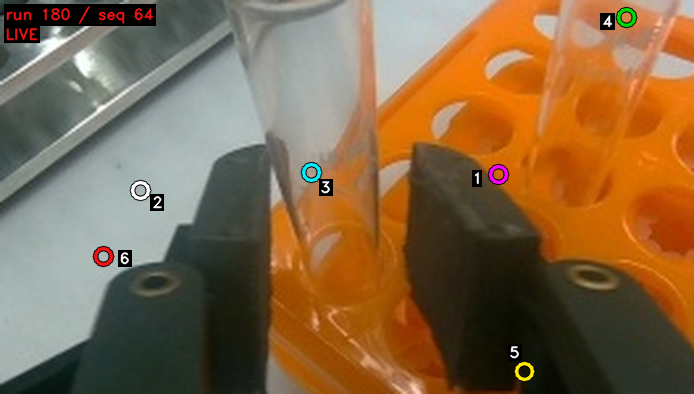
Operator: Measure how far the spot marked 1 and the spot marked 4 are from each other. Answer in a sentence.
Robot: The spot marked 1 and the spot marked 4 are 46 mm apart.
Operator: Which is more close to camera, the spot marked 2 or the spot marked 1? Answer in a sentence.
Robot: Of the spot marked 1 and the spot marked 2, the one nearer the lens is the spot marked 1.
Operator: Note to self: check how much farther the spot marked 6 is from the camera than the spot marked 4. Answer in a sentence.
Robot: Relative to the spot marked 4, the spot marked 6 is further back by 92 mm.
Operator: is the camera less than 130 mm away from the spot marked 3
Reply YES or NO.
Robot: YES.
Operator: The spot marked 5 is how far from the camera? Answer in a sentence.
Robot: From the viewpoint of this photo, the spot marked 5 is 76 mm away.
